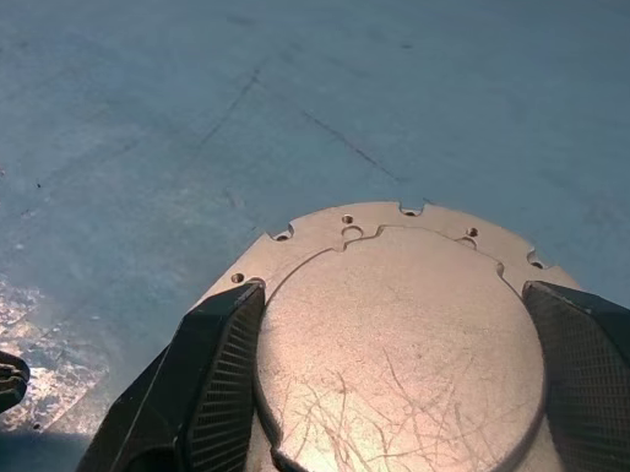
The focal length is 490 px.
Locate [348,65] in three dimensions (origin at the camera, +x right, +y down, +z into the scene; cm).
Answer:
(1.7, -8.5, 24.3)

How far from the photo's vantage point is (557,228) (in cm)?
17.7

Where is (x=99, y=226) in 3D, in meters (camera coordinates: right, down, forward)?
(-0.073, -0.003, 0.168)

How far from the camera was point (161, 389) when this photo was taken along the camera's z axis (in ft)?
0.22

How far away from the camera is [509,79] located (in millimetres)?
243

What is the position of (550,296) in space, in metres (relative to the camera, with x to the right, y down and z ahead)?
(0.047, 0.012, 0.094)

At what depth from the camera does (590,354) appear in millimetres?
78

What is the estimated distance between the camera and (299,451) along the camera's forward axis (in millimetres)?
82

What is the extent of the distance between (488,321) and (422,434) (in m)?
0.03

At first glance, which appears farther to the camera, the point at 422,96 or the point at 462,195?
the point at 422,96

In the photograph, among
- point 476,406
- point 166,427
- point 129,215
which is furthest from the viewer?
point 129,215

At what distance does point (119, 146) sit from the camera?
0.20 metres

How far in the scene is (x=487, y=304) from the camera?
0.10 metres

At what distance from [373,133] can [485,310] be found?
12.5 cm

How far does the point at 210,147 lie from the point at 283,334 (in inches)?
4.65

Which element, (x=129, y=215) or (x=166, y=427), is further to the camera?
(x=129, y=215)

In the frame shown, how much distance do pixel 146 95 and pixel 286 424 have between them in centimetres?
17.7

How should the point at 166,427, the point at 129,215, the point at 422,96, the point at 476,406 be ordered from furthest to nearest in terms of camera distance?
the point at 422,96 > the point at 129,215 > the point at 476,406 > the point at 166,427

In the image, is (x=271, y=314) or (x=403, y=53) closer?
(x=271, y=314)

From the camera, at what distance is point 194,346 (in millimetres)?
77

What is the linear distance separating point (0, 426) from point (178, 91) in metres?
0.15

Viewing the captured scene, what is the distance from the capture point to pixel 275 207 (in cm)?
17.8

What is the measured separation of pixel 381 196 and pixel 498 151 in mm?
61
